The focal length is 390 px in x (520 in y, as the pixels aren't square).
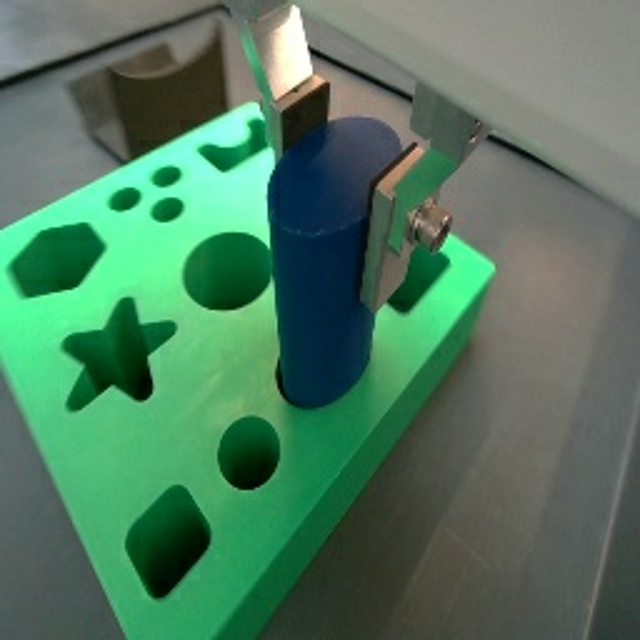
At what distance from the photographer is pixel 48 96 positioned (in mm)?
447

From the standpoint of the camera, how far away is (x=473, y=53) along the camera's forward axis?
0.063 meters

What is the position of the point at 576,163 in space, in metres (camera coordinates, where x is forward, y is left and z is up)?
(0.060, -0.041, 0.019)

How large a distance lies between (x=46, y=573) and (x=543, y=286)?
34.5 centimetres

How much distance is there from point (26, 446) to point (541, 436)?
0.299 metres

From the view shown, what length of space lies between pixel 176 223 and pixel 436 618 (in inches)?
8.58

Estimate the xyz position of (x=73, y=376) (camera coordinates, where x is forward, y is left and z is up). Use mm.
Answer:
(184, 113, -19)

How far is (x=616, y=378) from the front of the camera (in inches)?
10.05

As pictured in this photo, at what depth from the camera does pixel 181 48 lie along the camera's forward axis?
0.528 metres

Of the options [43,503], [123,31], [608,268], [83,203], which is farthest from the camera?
[123,31]

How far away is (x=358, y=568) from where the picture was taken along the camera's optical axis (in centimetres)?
19.0

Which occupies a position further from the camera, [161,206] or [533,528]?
[161,206]

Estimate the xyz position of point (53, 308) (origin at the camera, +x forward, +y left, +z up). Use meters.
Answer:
(0.206, 0.138, 0.006)

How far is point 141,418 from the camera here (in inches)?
6.82

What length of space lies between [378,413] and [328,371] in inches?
1.36

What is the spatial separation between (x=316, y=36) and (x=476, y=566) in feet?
1.755

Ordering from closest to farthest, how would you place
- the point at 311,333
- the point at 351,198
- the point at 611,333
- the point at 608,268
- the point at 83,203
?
the point at 351,198, the point at 311,333, the point at 83,203, the point at 611,333, the point at 608,268

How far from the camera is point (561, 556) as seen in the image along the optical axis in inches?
7.71

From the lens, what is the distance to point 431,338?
20.3cm

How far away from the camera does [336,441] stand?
17.1 centimetres

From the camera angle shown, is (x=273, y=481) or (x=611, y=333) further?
(x=611, y=333)

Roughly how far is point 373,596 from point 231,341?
4.53 inches

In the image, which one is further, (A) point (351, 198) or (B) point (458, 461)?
(B) point (458, 461)
